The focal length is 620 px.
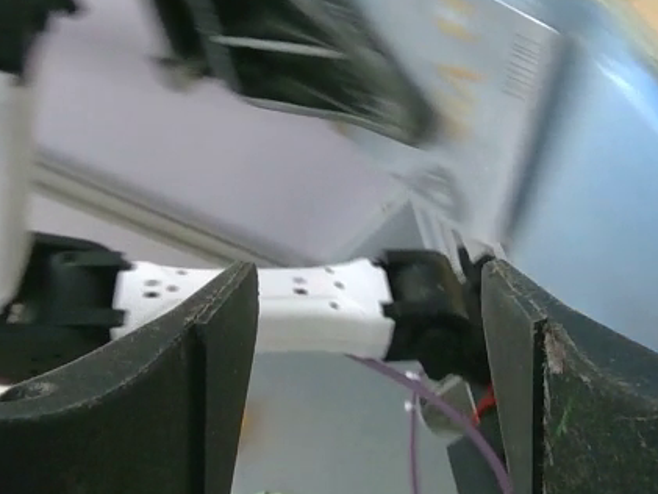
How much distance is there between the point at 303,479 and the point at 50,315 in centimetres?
41.4

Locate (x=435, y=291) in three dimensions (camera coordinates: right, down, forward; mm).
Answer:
(82, 34, 472)

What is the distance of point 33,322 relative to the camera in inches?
15.94

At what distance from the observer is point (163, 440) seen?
85mm

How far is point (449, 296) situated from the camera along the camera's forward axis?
0.472 m

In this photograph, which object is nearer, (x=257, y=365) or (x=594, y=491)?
(x=594, y=491)

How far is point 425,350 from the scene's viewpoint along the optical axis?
1.542 feet

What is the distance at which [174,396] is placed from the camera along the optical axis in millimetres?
88

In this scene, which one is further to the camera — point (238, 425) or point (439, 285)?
point (439, 285)

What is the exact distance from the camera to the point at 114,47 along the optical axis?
24.26 inches

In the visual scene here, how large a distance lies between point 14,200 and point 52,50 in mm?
330

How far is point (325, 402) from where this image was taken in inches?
29.33

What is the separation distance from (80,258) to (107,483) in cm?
40.1

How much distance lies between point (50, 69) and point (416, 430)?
51.4cm

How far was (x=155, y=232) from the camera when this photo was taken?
765mm

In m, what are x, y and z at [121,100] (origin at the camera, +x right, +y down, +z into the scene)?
(-0.221, -0.156, 0.661)

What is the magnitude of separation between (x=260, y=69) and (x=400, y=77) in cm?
5.7

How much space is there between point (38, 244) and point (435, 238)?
408 millimetres

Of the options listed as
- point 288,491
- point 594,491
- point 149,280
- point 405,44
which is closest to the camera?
point 594,491

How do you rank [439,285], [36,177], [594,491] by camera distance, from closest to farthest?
[594,491] < [439,285] < [36,177]

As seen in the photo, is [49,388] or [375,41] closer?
[49,388]

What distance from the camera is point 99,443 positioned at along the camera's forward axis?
2.60 inches

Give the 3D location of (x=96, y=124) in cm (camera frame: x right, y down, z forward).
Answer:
(-25.4, -13.4, 67.9)
